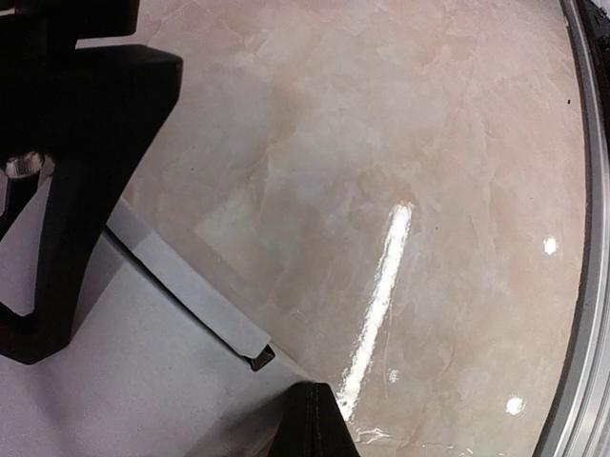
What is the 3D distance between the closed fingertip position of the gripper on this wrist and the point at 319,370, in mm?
15

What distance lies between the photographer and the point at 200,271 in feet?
0.348

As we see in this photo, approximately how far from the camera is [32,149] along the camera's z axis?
0.106ft

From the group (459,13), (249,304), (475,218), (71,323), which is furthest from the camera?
(459,13)

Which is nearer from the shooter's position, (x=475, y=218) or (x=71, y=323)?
(x=71, y=323)

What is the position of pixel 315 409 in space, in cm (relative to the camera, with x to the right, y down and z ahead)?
(0.2, 4.5, 7.7)

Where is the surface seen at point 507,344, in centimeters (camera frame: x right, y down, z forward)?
(9.0, 5.1, 12.6)

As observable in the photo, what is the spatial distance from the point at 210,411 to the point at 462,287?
103 millimetres

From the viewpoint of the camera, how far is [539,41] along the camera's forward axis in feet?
0.547

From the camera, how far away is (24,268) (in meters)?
0.072

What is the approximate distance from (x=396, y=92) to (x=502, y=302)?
102mm

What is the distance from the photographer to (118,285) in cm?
7.9

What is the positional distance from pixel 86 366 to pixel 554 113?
0.819 ft

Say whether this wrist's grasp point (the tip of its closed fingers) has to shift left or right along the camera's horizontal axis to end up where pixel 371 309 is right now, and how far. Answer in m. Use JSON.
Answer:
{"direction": "right", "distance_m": 0.022}

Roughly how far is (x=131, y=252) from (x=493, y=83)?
179mm

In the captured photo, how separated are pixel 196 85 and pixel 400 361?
0.128m

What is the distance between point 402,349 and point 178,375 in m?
0.078

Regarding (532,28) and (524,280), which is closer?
(524,280)

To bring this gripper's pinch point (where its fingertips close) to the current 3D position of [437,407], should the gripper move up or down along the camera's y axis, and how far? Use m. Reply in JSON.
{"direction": "down", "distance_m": 0.021}

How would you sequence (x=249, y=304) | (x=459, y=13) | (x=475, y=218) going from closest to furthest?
(x=249, y=304), (x=475, y=218), (x=459, y=13)

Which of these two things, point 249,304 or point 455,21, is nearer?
point 249,304

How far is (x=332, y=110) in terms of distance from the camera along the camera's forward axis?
0.124 metres

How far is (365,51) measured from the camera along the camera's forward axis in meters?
0.132

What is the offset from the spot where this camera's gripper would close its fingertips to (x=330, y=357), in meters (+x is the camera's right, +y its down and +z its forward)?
(0.007, -0.007, 0.016)

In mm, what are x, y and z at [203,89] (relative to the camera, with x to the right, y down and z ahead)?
(-38, -53, 115)

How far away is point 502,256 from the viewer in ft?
0.430

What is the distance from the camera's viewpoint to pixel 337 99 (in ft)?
0.410
